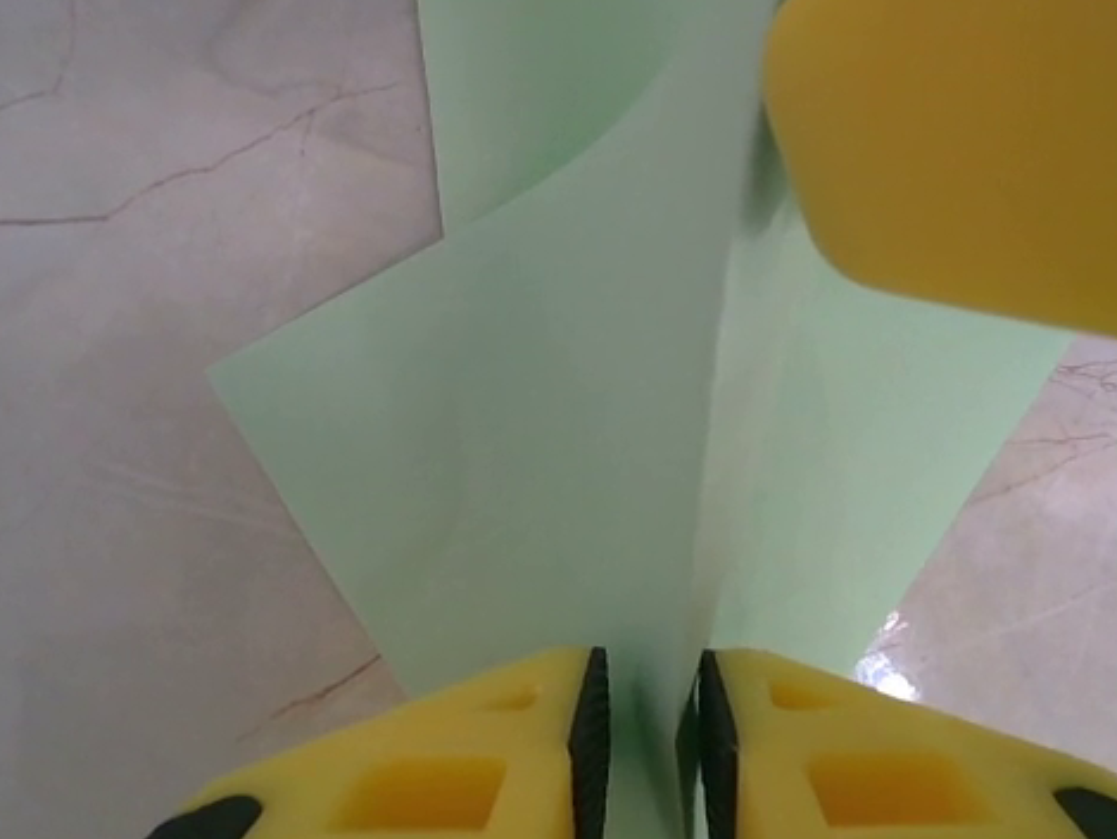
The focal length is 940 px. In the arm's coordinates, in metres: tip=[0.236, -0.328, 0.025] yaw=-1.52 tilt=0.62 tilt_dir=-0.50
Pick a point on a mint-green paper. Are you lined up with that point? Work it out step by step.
Mint-green paper: pixel (614, 421)
Spot straight below the gripper: (647, 691)
Error right in the image ≈ -0.003 m
Error up in the image ≈ 0.027 m
Image right, in the arm's axes = (cos(yaw), sin(yaw)) = (cos(-1.52), sin(-1.52)) = (0.051, -0.999)
Image up, in the arm's axes = (-sin(yaw), cos(yaw)) = (0.999, 0.051)
Move = error right × image right + error up × image up = -0.003 × (0.051, -0.999) + 0.027 × (0.999, 0.051) = (0.027, 0.004) m
Goal = tip + move = (0.236, -0.328) + (0.027, 0.004) = (0.263, -0.324) m
Length of the move = √(0.027² + 0.004²) = 0.027 m
Lined up (within 0.02 m)? 0.027 ≥ 0.02, so no
